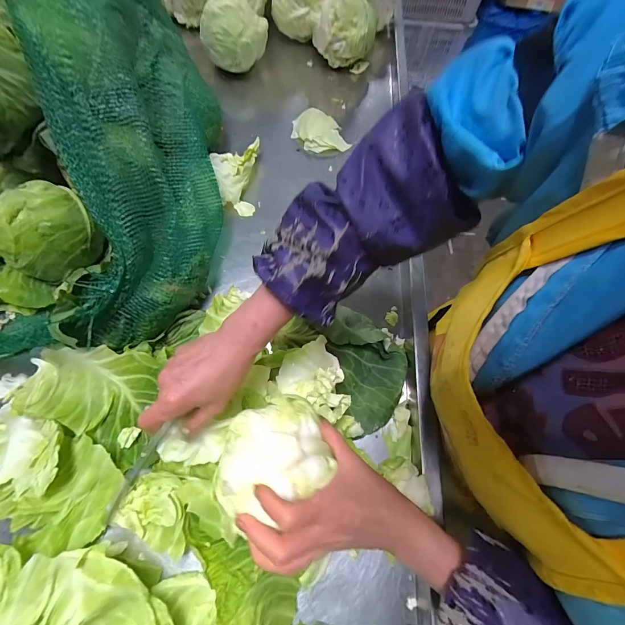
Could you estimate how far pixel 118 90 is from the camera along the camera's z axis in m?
0.393

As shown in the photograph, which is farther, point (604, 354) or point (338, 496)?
point (338, 496)

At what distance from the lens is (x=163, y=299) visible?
1.341ft

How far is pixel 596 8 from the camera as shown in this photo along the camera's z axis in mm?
157

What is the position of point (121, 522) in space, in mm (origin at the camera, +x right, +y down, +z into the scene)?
(-207, 227, 353)

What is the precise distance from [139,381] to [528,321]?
42.7cm

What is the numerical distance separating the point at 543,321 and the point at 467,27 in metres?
2.734

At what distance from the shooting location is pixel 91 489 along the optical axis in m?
0.363

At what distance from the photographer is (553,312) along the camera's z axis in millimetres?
184

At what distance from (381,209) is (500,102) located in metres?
0.094

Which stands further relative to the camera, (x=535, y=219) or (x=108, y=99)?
(x=108, y=99)

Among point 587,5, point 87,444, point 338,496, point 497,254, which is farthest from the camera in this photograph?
point 87,444

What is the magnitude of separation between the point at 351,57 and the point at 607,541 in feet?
2.910

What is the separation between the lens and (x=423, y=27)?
2.068 m

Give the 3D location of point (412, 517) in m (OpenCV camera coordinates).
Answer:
(0.086, 0.177, 0.283)

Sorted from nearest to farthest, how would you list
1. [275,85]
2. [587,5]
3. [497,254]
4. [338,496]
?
1. [587,5]
2. [497,254]
3. [338,496]
4. [275,85]

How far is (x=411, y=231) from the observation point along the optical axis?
0.823 feet

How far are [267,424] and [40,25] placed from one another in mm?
519

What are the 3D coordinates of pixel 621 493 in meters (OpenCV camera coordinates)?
(0.135, 0.079, 0.142)

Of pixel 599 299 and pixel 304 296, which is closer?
pixel 599 299

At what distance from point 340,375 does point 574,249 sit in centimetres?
24.2

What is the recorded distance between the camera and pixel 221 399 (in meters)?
0.312

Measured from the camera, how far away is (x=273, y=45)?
0.758 metres
